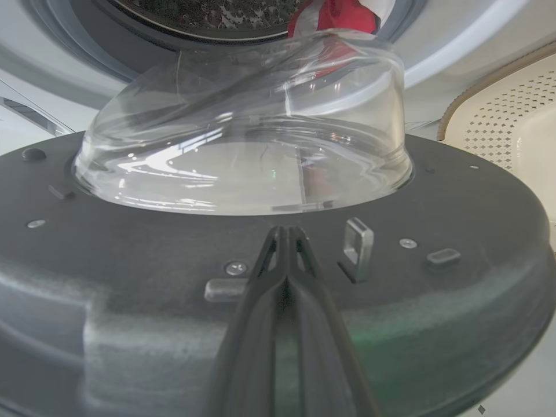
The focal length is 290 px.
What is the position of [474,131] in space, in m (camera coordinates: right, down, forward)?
(0.266, -0.105, 0.389)

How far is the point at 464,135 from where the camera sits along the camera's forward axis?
0.393m

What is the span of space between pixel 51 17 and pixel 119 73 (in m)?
0.088

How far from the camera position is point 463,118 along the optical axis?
15.16 inches

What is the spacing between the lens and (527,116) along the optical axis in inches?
14.61

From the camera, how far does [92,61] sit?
0.946ft

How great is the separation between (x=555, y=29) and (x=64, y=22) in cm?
43.2

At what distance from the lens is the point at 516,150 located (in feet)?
1.291

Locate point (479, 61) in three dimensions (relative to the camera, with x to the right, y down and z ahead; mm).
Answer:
(223, -163, 320)

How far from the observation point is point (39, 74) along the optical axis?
27.8 cm

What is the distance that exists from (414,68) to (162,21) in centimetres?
30.0

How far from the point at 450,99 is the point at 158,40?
40.5cm

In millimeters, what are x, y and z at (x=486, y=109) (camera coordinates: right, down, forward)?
(272, -130, 375)

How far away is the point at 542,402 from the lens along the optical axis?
388 mm

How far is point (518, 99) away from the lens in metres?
0.354

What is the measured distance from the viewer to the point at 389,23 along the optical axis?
0.284 metres
